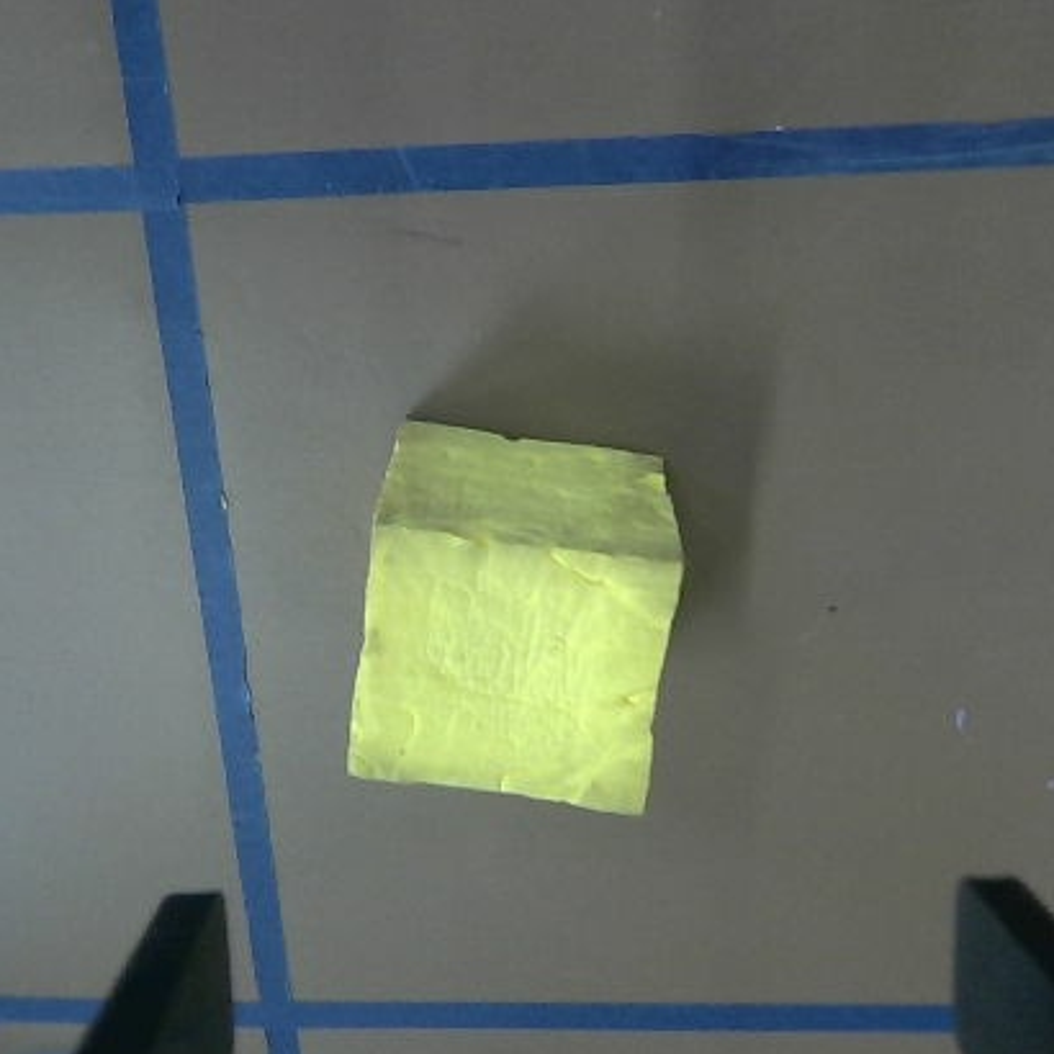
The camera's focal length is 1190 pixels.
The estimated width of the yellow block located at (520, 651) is 6 cm.
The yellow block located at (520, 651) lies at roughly 23 cm from the camera.
